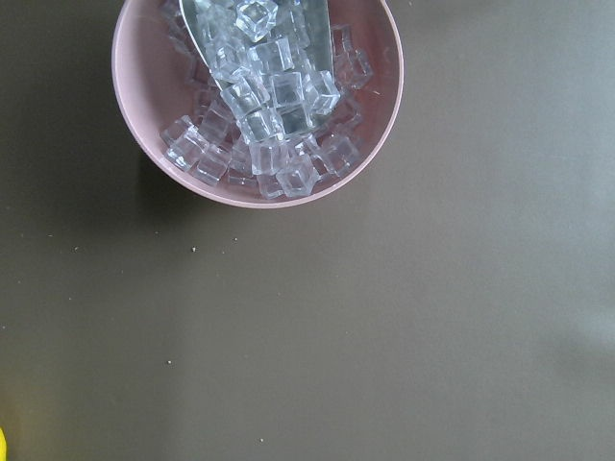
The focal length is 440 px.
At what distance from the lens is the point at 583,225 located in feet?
1.40

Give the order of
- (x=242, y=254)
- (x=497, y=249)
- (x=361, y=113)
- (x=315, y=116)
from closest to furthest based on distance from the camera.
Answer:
(x=315, y=116) → (x=361, y=113) → (x=242, y=254) → (x=497, y=249)

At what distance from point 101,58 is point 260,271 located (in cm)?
23.3

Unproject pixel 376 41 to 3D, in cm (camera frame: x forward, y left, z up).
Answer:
(33.7, -5.1, 14.2)

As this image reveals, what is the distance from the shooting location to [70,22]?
386mm

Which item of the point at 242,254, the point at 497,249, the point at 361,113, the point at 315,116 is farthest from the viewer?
the point at 497,249

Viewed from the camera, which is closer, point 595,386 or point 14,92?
point 14,92

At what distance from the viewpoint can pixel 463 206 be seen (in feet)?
1.36

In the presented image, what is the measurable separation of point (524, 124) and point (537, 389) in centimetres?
25.1

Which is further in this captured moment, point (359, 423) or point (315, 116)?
point (359, 423)

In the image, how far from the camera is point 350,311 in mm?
400

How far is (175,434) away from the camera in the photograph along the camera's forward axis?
14.95 inches

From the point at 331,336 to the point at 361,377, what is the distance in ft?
0.15

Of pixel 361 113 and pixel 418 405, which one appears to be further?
pixel 418 405

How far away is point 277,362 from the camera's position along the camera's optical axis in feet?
1.28

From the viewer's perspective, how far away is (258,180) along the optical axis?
0.34 metres

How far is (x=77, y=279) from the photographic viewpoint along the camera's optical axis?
37.7 centimetres

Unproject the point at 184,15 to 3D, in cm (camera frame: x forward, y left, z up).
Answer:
(29.9, 8.4, 14.4)

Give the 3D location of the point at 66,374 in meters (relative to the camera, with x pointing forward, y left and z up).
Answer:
(0.373, 0.203, -0.122)

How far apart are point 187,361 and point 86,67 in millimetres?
270

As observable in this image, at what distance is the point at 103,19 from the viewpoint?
39.0cm

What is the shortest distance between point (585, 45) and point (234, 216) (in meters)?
0.38

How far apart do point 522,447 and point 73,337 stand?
16.29 inches
